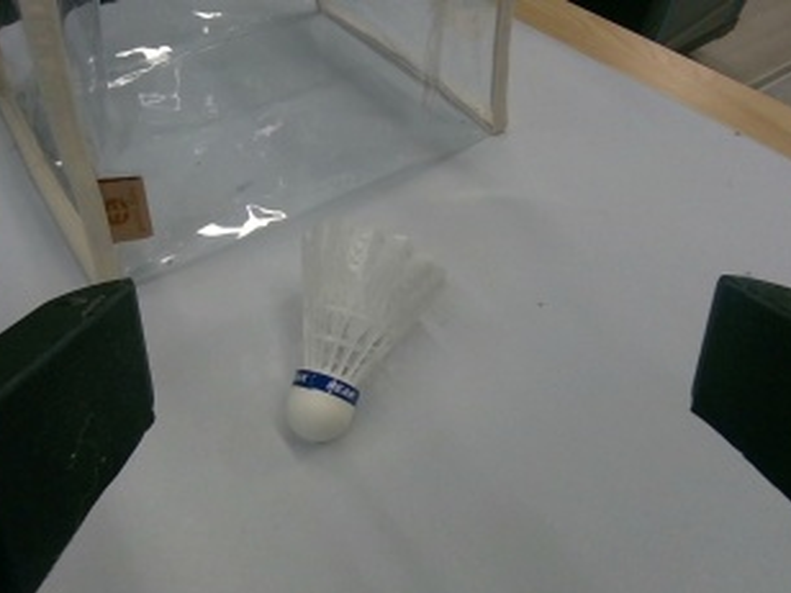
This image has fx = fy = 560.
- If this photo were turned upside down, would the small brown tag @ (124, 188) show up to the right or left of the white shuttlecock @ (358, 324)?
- right
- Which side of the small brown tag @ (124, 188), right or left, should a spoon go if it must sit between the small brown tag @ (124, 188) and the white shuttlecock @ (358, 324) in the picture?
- right
